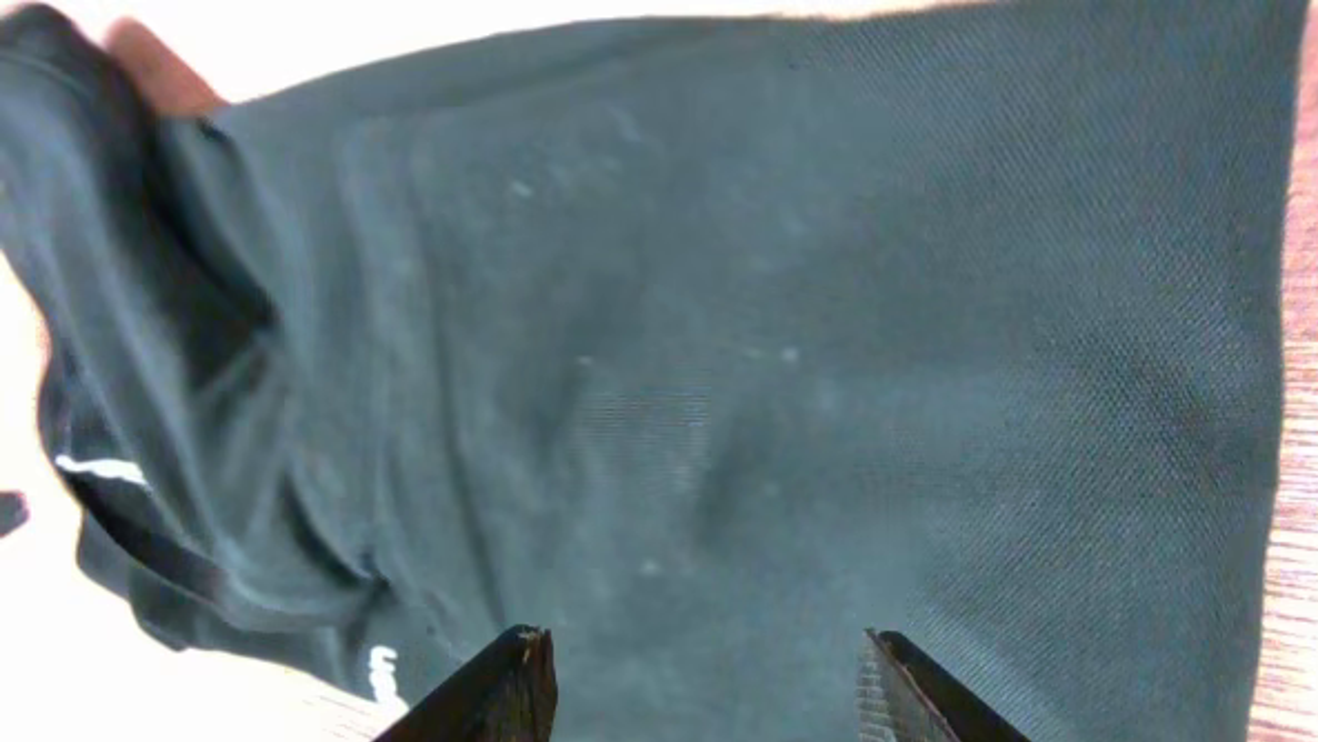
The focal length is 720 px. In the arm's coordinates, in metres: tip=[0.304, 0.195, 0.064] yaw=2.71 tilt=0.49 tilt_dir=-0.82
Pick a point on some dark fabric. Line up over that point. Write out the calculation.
Dark fabric: pixel (703, 343)
Where the gripper would land: (853, 484)
Offset right in the picture ≈ -0.036 m
Offset up in the picture ≈ 0.028 m
Picture right, in the arm's axes = (cos(yaw), sin(yaw)) = (cos(2.71), sin(2.71)) = (-0.908, 0.418)
Picture up, in the arm's axes = (-sin(yaw), cos(yaw)) = (-0.418, -0.908)
Move = offset right · picture right + offset up · picture up = -0.036 · (-0.908, 0.418) + 0.028 · (-0.418, -0.908) = (0.021, -0.040) m
Target = tip + move = (0.304, 0.195) + (0.021, -0.040) = (0.325, 0.155) m
Distance to move = √(0.021² + (-0.040)²) = 0.045 m
Lined up before moving (within 0.02 m)? 0.045 ≥ 0.02, so no
